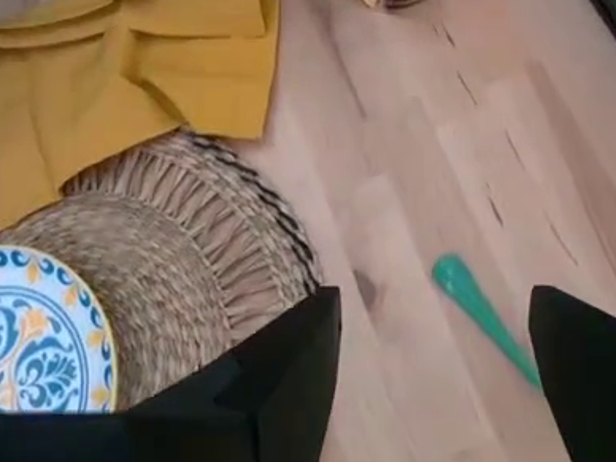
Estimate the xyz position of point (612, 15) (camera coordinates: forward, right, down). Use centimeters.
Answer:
(32.4, 20.8, -14.9)

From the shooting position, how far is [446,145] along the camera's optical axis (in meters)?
0.340

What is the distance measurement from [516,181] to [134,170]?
275 millimetres

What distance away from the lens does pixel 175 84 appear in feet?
1.334

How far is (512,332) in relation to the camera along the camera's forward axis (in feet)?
0.972

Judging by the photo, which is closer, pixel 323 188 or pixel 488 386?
pixel 488 386

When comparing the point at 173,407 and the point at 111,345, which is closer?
the point at 173,407

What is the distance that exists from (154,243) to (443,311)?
205 mm

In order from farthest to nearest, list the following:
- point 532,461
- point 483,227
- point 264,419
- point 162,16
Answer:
point 162,16 → point 483,227 → point 532,461 → point 264,419

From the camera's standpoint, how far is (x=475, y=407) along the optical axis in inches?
11.48

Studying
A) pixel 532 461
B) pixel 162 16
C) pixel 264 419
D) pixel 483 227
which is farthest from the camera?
pixel 162 16

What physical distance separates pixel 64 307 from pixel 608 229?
0.354 meters

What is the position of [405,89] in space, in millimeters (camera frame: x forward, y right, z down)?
(361, 70, -101)

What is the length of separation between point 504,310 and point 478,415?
0.063 m

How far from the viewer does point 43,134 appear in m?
0.429

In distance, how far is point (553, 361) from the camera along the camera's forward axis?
0.290 feet

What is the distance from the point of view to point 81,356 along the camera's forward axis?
0.354 metres

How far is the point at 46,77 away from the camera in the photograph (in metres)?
0.447

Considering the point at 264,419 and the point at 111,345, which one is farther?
the point at 111,345

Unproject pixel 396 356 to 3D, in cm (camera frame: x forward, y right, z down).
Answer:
(31.3, 5.4, 7.6)

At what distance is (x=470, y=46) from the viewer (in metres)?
0.356

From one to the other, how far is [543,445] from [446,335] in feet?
0.263

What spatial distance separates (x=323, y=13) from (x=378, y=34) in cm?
5.0
